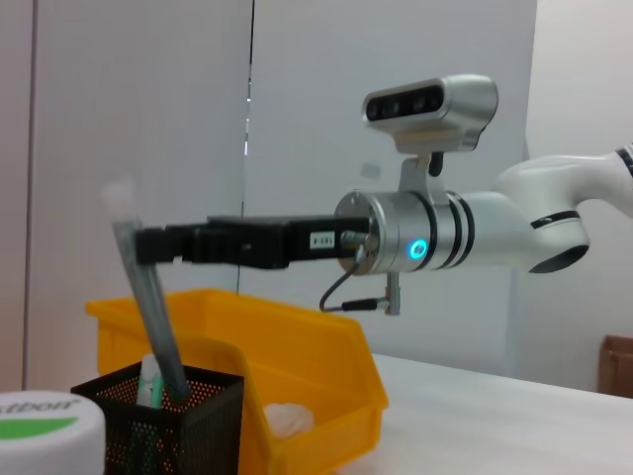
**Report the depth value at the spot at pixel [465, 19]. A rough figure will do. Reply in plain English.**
About 833 millimeters.

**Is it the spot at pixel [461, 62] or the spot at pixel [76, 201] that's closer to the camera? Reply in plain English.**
Pretty sure it's the spot at pixel [76, 201].

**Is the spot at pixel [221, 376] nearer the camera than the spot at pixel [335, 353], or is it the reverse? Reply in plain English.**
The spot at pixel [221, 376] is the nearer one.

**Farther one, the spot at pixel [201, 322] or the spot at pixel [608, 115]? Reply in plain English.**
The more distant is the spot at pixel [608, 115].

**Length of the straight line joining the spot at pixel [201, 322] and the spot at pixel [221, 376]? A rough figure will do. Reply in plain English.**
Estimated: 230 millimeters.

